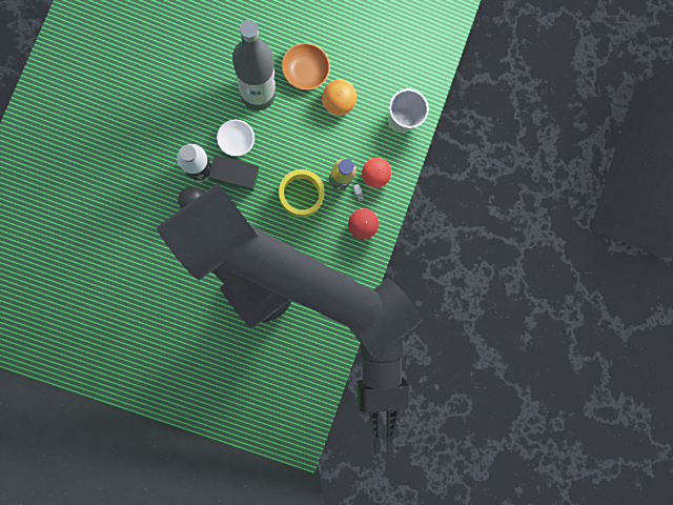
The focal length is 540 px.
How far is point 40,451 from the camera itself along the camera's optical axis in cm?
79.0

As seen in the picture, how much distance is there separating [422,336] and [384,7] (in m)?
1.120

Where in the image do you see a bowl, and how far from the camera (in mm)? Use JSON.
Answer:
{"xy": [306, 66], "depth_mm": 1191}

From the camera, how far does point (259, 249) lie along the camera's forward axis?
833 mm

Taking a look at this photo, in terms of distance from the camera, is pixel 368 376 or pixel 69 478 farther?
pixel 368 376

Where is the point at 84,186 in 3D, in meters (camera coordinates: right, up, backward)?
(-0.529, 0.138, -1.132)

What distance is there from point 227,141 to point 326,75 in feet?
0.849

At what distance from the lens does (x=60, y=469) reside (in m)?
0.758

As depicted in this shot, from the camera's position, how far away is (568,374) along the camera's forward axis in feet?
6.445

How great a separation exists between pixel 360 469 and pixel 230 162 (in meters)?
1.238

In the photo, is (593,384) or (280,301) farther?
(593,384)

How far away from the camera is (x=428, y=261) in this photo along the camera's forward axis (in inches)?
76.40

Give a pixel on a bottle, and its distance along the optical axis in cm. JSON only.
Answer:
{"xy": [253, 68], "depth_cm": 97.4}

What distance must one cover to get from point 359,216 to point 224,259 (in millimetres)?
387

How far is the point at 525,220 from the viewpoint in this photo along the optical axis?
6.514 ft

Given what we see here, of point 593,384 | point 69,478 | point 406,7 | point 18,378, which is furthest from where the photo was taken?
point 593,384

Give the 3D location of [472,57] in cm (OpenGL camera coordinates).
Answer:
(50.7, 72.6, -200.6)

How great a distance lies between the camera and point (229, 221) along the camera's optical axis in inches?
30.94

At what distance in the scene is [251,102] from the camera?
44.43 inches
